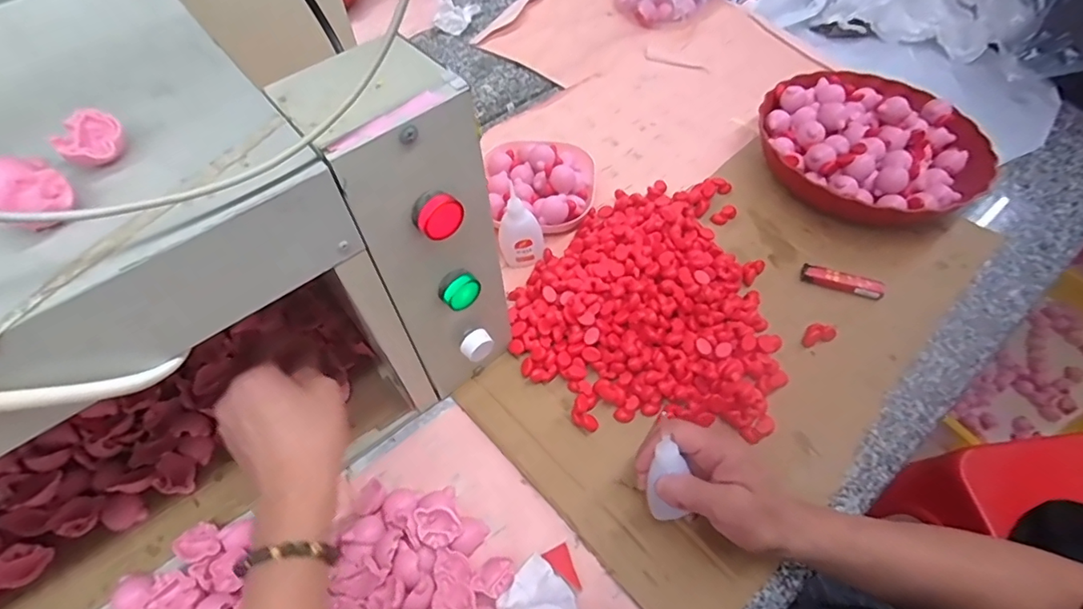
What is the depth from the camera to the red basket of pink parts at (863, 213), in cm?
59.3
